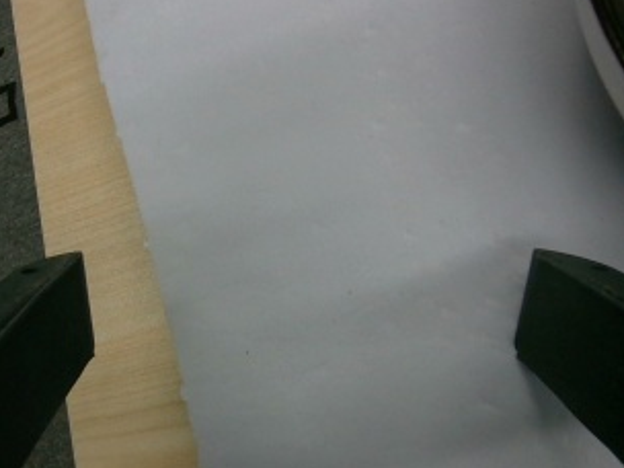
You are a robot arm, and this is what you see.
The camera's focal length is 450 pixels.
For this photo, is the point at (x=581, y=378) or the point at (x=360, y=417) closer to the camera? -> point at (x=581, y=378)
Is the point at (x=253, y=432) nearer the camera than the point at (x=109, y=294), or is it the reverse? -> point at (x=253, y=432)
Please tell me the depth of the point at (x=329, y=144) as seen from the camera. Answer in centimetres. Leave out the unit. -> 11.3
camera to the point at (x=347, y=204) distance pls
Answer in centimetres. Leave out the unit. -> 10.9
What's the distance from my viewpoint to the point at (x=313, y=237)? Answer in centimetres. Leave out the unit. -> 10.8
